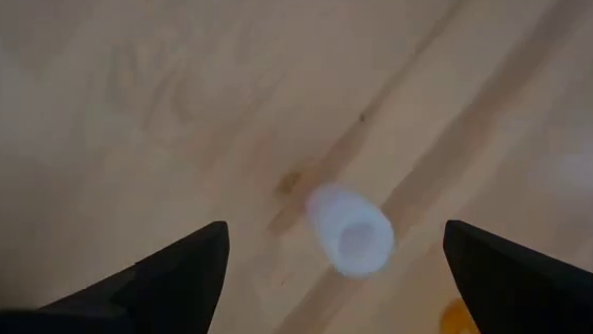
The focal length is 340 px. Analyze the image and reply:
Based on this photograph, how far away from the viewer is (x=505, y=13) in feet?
0.650

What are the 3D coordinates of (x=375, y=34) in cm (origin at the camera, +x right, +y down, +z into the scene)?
(4.4, -7.3, 18.9)

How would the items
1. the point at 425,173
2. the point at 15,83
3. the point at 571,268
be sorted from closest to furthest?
1. the point at 571,268
2. the point at 15,83
3. the point at 425,173

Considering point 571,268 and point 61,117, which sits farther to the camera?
point 61,117

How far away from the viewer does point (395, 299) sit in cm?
21.4

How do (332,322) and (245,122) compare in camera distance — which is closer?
(245,122)

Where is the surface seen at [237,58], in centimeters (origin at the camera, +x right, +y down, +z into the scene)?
(-3.1, -5.7, 18.0)

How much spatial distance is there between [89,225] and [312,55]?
0.149 metres

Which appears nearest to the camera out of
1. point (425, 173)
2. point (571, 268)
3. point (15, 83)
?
point (571, 268)

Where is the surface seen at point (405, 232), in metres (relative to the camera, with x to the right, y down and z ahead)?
(0.068, 0.041, 0.208)

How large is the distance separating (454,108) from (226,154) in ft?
0.450

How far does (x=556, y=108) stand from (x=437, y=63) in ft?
0.293

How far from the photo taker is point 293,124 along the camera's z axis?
18.9 centimetres

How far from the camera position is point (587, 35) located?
0.208 metres

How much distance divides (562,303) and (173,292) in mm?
77

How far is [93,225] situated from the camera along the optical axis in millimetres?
181

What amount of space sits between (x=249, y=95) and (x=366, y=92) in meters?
0.066

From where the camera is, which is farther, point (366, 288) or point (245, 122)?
point (366, 288)

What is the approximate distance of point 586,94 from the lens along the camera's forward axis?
0.214 m

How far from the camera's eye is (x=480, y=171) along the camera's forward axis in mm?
210

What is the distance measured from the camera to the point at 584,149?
0.219 meters

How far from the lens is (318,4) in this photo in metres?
0.183

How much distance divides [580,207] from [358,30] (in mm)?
195
